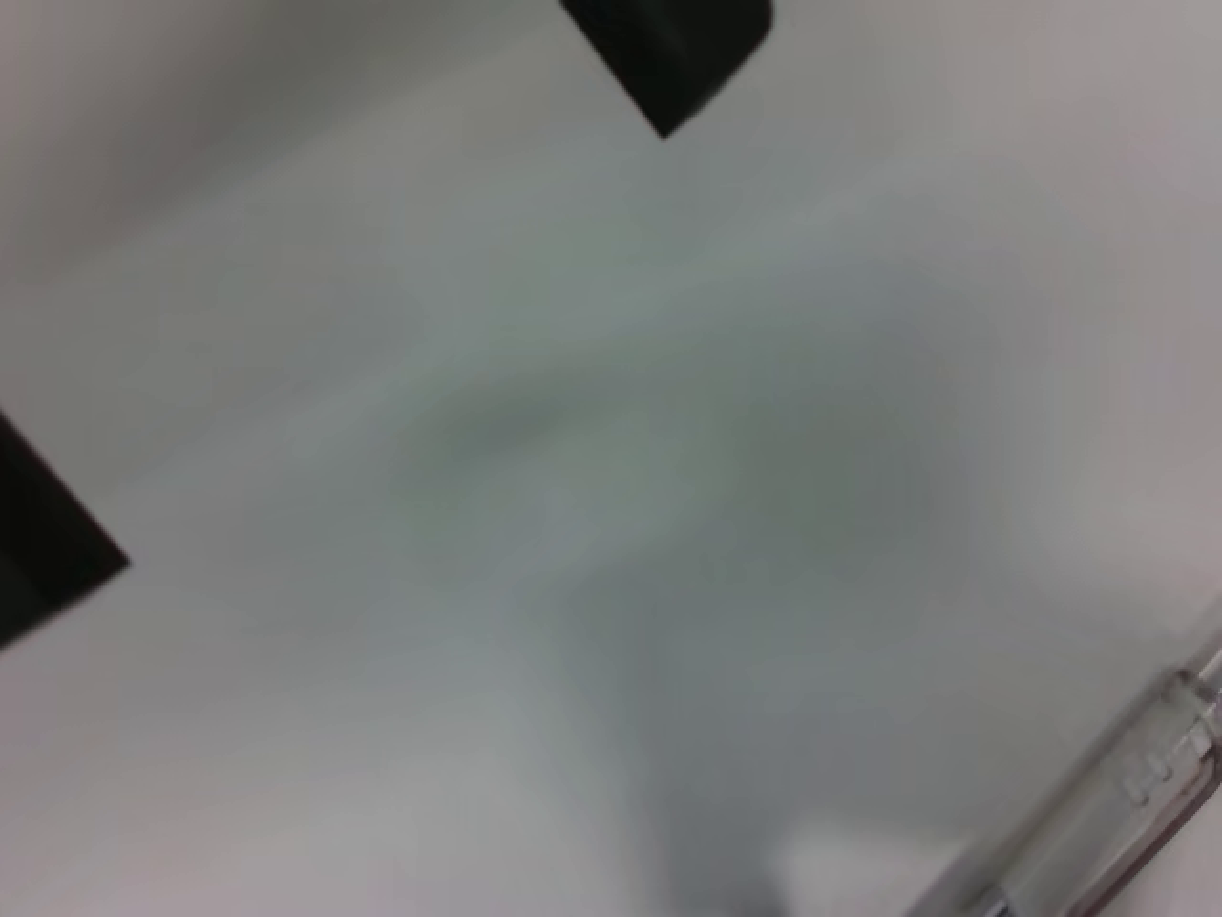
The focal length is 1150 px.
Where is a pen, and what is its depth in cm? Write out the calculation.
Location: (1117, 793)
Edges: (1072, 770), (1154, 853)
Apparent size = √((1154 − 1072)² + (853 − 770)²) = 117 px
Physical size ≈ 1.8 cm
Depth = focal length × physical size ÷ apparent size = 1150 × 1.8 ÷ 117 = 17.7 cm
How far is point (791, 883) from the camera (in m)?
0.185
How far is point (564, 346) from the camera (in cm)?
18.3
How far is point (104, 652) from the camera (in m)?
0.194
